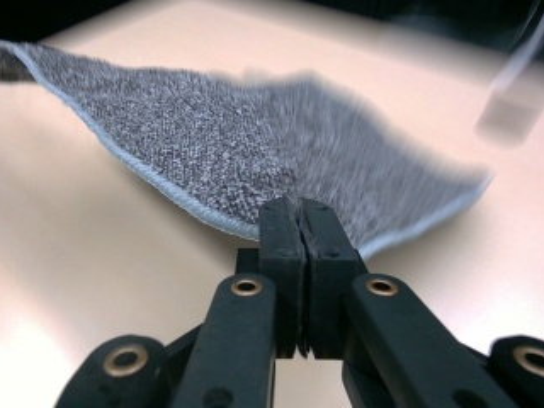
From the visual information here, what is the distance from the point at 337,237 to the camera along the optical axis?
90 millimetres

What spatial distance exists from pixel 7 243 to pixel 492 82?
21.46 inches

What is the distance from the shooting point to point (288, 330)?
82 mm

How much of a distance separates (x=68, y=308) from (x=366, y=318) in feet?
0.848

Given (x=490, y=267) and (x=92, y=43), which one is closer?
(x=490, y=267)

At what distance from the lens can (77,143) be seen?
38.3 centimetres

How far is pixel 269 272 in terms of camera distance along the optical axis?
81 millimetres

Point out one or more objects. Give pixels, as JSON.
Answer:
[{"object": "towel", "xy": [242, 145]}]

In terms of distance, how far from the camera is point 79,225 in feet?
1.018

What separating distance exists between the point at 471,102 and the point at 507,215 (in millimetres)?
170

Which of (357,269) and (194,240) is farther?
(194,240)

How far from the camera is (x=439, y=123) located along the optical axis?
401 mm

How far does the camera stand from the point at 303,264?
0.082m

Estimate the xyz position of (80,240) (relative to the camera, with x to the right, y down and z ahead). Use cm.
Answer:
(-15.8, 3.0, 30.0)

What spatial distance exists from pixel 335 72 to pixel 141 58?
0.265 m

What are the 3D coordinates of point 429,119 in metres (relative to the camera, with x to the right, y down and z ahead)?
(0.171, -0.092, 0.406)

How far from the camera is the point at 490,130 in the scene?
39.4 cm

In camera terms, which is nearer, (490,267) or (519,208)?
(490,267)
